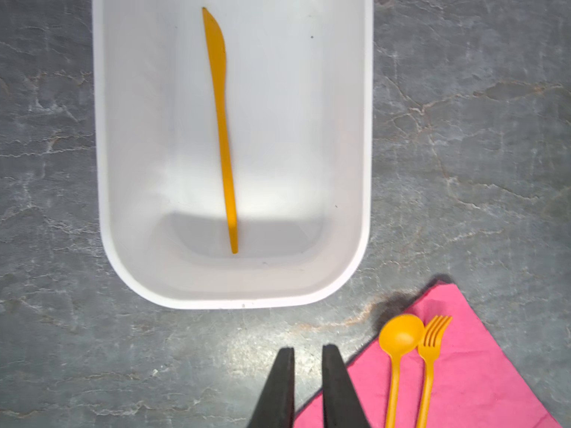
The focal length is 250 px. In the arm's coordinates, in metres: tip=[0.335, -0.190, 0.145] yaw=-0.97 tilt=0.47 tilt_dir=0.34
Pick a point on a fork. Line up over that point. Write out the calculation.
Fork: at (429, 347)
Going straight down, the gripper lands at: (287, 303)
Offset right in the image ≈ 0.140 m
Offset up in the image ≈ -0.066 m
Image right, in the arm's axes = (cos(yaw), sin(yaw)) = (cos(-0.97), sin(-0.97)) = (0.565, -0.825)
Image up, in the arm's axes = (-sin(yaw), cos(yaw)) = (0.825, 0.565)
Move = offset right × image right + offset up × image up = 0.140 × (0.565, -0.825) + (-0.066) × (0.825, 0.565) = (0.025, -0.153) m
Goal = tip + move = (0.335, -0.190) + (0.025, -0.153) = (0.360, -0.343) m
Distance to move = √(0.025² + (-0.153)²) = 0.155 m
Already lined up (within 0.02 m)? 0.155 ≥ 0.02, so no
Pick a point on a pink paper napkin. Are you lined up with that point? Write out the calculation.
Pink paper napkin: at (486, 408)
Going straight down, the gripper lands at: (287, 303)
Offset right in the image ≈ 0.205 m
Offset up in the image ≈ -0.129 m
Image right, in the arm's axes = (cos(yaw), sin(yaw)) = (cos(-0.97), sin(-0.97)) = (0.565, -0.825)
Image up, in the arm's axes = (-sin(yaw), cos(yaw)) = (0.825, 0.565)
Move = offset right × image right + offset up × image up = 0.205 × (0.565, -0.825) + (-0.129) × (0.825, 0.565) = (0.009, -0.242) m
Goal = tip + move = (0.335, -0.190) + (0.009, -0.242) = (0.344, -0.432) m
Distance to move = √(0.009² + (-0.242)²) = 0.242 m
Lined up (within 0.02 m)? 0.242 ≥ 0.02, so no
